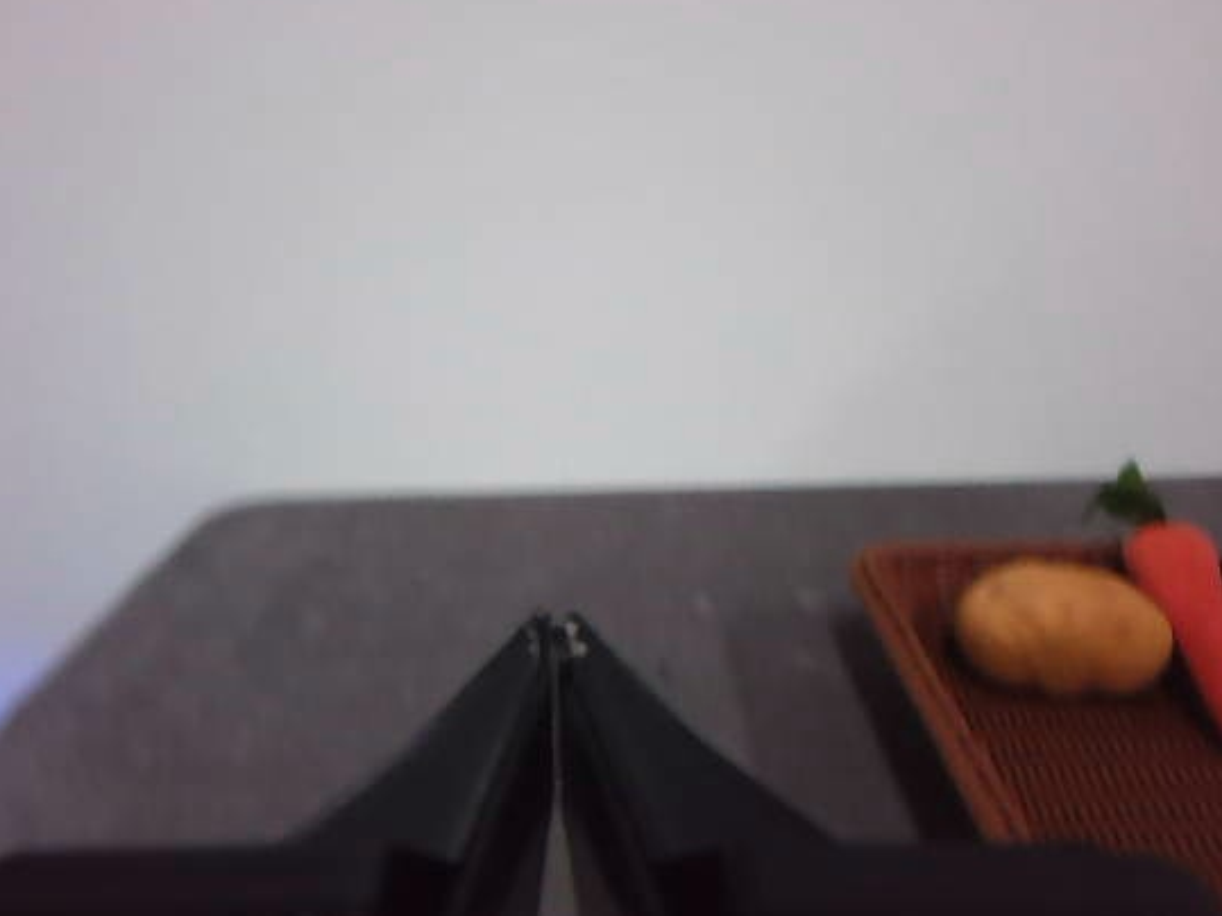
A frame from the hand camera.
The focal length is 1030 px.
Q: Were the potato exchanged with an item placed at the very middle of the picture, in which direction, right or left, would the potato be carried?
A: Left.
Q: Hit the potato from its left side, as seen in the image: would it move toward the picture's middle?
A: No.
